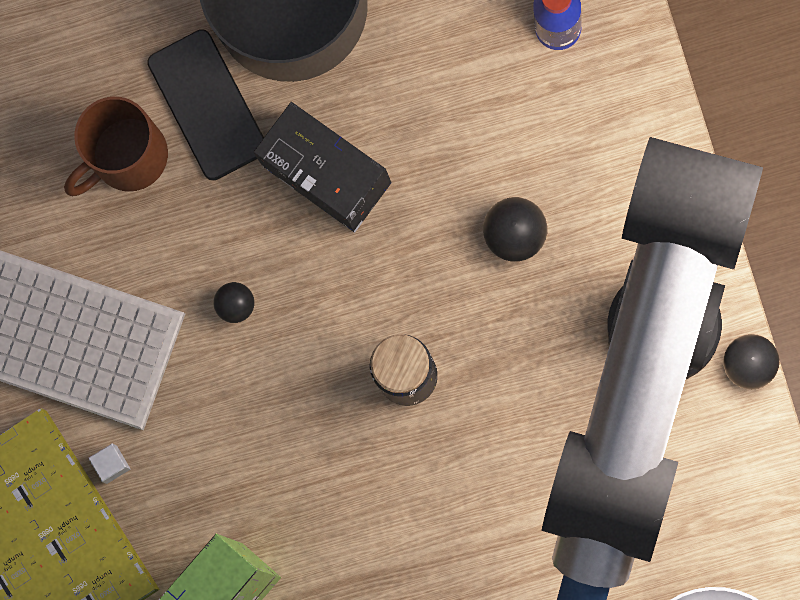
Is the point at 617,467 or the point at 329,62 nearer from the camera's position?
the point at 617,467

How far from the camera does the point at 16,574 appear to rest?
264.1cm

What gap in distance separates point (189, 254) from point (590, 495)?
70.5 centimetres

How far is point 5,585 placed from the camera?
8.664 ft

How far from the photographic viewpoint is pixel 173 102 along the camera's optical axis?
8.935ft

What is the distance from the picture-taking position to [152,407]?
8.813 feet

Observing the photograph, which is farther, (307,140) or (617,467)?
(307,140)

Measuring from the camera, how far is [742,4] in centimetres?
347.4

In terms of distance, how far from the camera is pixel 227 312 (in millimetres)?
2656

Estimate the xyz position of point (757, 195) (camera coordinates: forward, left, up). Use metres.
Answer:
(3.435, -0.479, 0.140)

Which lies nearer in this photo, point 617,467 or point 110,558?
point 617,467

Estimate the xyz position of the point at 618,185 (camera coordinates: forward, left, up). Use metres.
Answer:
(2.683, -0.228, 0.120)

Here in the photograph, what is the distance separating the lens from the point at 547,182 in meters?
2.689

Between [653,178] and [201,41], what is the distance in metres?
0.790

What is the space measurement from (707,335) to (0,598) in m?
0.773

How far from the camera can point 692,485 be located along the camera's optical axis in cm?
263.3

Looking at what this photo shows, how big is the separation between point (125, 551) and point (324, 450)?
0.230 meters
